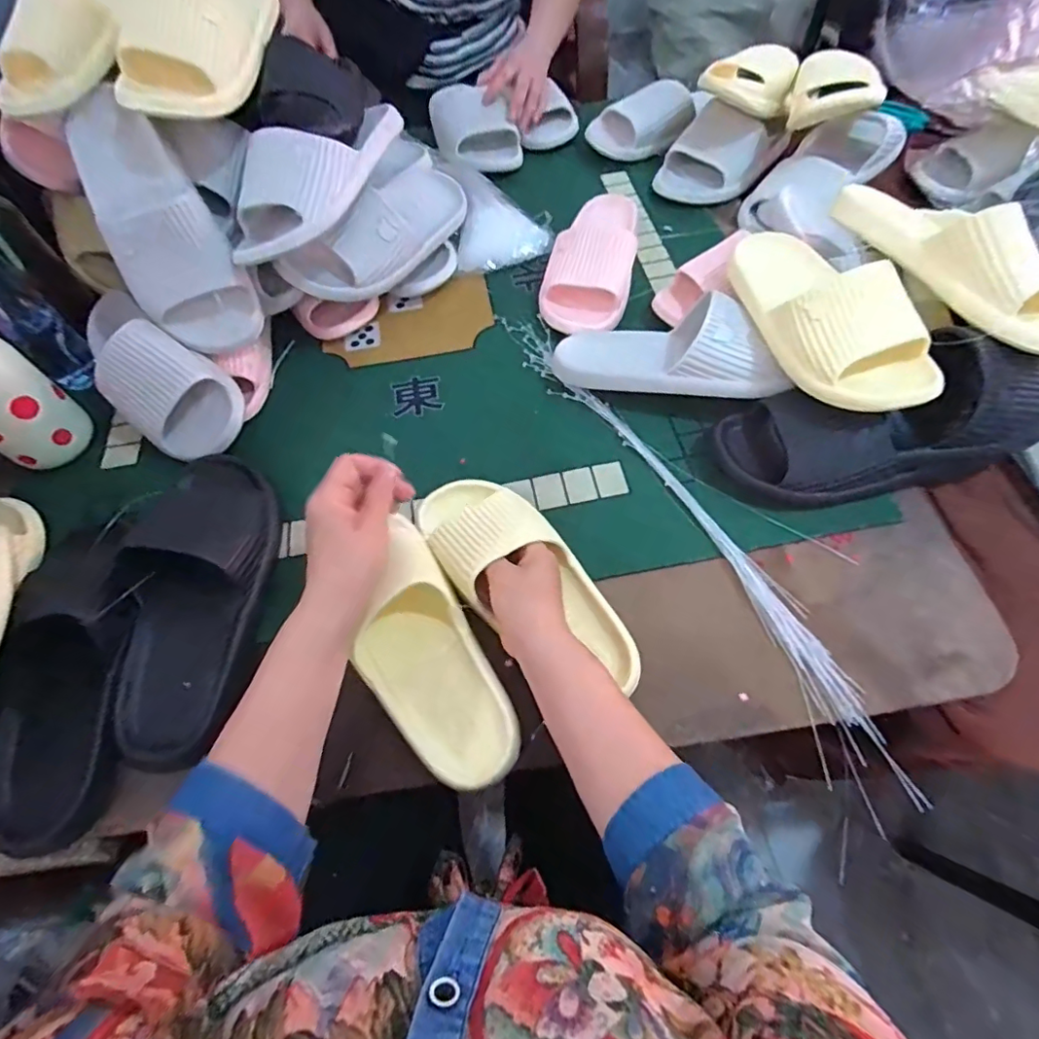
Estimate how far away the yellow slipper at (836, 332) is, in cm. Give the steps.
Edge pixels: (782, 233), (877, 412)
True size across the line of sight: about 18.2 cm
Size in pixels = sqrt((877 - 782)^2 + (412 - 233)^2) = 203 px
Focal length: about 540 px
Depth = focal length * true size / size in pixels = 540 * 18.2 / 203 = 48.4 cm
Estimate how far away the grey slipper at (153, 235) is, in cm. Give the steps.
Edge pixels: (85, 98), (234, 351)
True size across the line of sight: about 29.5 cm
Size in pixels = sqrt((234 - 85)^2 + (351 - 98)^2) = 294 px
Depth = focal length * true size / size in pixels = 540 * 29.5 / 294 = 54.2 cm
